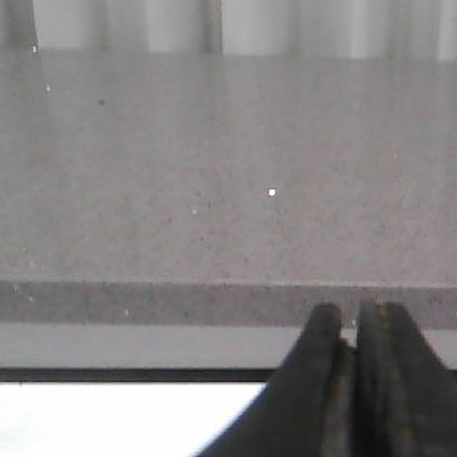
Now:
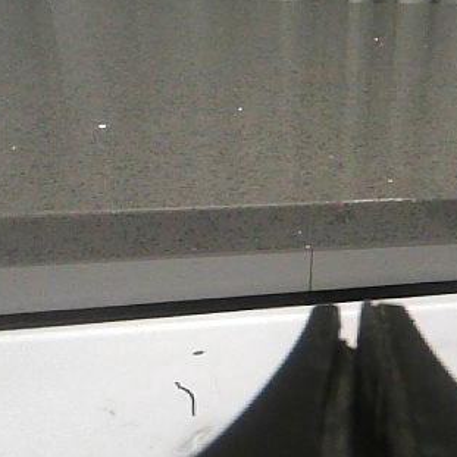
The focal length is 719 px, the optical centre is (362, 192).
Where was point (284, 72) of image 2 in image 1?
[442, 139]
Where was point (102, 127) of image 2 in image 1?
[271, 193]
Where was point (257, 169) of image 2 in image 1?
[418, 245]
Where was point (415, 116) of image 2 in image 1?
out of view
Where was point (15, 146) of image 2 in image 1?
[195, 210]
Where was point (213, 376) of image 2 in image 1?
hidden
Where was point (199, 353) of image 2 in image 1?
hidden
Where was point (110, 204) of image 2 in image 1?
[279, 276]
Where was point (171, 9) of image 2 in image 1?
[334, 69]
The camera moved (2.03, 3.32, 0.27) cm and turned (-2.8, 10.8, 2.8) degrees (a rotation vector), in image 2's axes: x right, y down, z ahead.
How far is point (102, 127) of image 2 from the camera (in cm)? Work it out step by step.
In image 1: (271, 193)
Lens distortion: small
With the camera's turn undone = (271, 193) rotated by (2.8, -10.8, -2.8) degrees = (127, 165)
Parallax in y = 165 − 127 = 38 px
Pixels from centre = 165 − 192 = -27 px
Depth = (focal length × move down − pixels from centre × move ahead) ÷ parallax = (719 × 3.32 − (-27) × 0.27) ÷ 38 = (2387.08 − (-7.29)) ÷ 38 = 2394.37 ÷ 38 = 63.0 cm
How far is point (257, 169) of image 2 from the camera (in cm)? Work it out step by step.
In image 1: (418, 245)
Lens distortion: small
With the camera's turn undone = (418, 245) rotated by (2.8, -10.8, -2.8) degrees = (284, 210)
Parallax in y = 210 − 169 = 41 px
Pixels from centre = 210 − 192 = 18 px
Depth = (focal length × move down − pixels from centre × move ahead) ÷ parallax = (719 × 3.32 − 18 × 0.27) ÷ 41 = (2387.08 − 4.86) ÷ 41 = 2382.22 ÷ 41 = 58.1 cm
